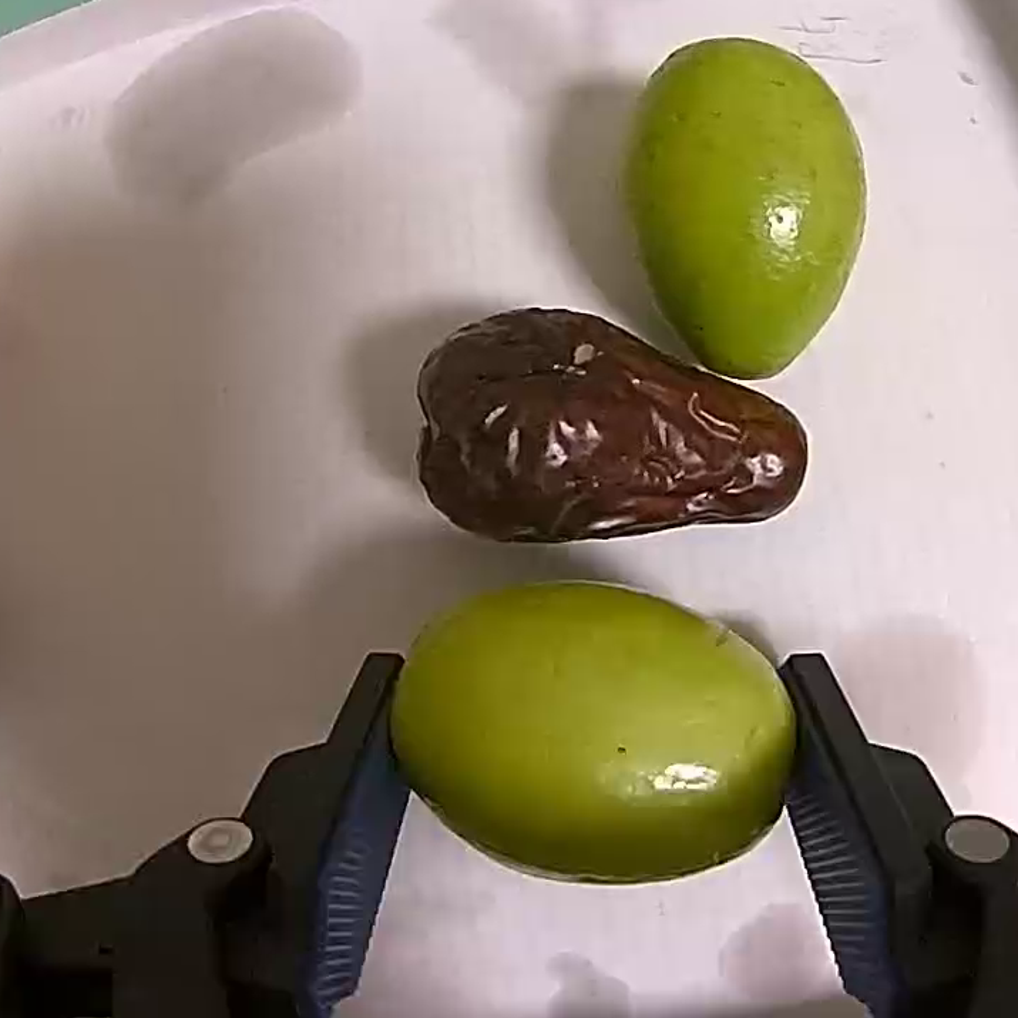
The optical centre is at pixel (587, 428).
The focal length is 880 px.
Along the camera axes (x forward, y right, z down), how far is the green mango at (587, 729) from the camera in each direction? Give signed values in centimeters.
(9.2, 0.0, 3.0)

